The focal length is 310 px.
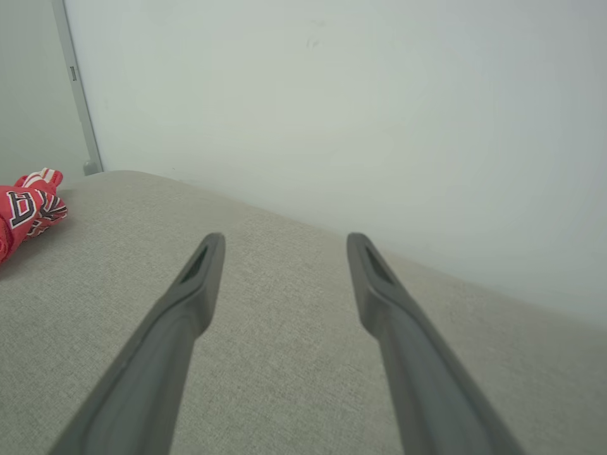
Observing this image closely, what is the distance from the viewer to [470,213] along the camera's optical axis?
52.5cm

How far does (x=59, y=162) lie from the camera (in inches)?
32.85

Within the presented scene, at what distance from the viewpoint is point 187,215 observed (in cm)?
46.2

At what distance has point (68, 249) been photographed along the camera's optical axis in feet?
1.182

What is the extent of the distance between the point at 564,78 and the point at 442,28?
0.560ft

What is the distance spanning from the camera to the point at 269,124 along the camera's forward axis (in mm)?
619

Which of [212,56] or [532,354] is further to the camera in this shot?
[212,56]

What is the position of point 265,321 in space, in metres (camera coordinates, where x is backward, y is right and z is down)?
(-0.300, -0.037, 0.092)

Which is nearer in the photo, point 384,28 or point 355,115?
point 384,28

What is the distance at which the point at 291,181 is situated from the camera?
0.653 meters

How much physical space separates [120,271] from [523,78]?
1.872 ft

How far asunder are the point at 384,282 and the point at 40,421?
0.278 metres

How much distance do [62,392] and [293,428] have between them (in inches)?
7.13

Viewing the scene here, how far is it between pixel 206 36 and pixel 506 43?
1.696 feet

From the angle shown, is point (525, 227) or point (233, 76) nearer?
point (525, 227)

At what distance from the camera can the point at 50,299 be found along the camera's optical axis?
0.961 feet

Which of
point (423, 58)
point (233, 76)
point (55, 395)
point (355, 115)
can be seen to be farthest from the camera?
point (233, 76)

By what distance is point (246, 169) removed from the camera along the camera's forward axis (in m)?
0.695

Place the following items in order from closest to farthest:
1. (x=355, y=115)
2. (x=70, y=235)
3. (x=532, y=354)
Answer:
(x=532, y=354) → (x=70, y=235) → (x=355, y=115)

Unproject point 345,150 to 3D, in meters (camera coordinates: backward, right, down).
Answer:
(-0.573, 0.076, -0.143)

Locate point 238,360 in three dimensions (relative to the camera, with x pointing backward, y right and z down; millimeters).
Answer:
(-261, -56, 114)

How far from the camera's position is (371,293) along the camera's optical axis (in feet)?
0.276

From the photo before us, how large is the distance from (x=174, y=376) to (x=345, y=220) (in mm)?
580
